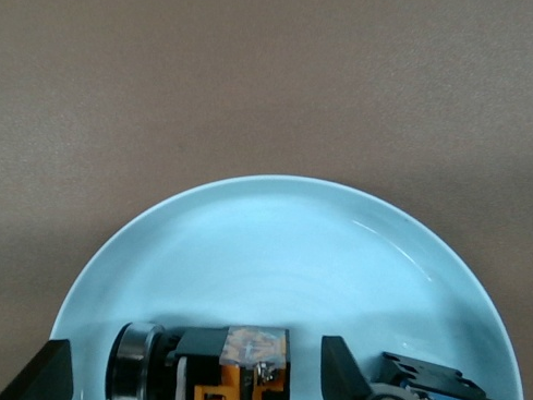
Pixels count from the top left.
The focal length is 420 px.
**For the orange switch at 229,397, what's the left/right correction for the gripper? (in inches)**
right: 0.5

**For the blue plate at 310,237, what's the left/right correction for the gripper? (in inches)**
right: 1.8

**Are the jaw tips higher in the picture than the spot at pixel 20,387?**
yes

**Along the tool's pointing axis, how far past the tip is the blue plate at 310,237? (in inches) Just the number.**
0.5

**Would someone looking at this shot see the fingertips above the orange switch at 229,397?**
yes

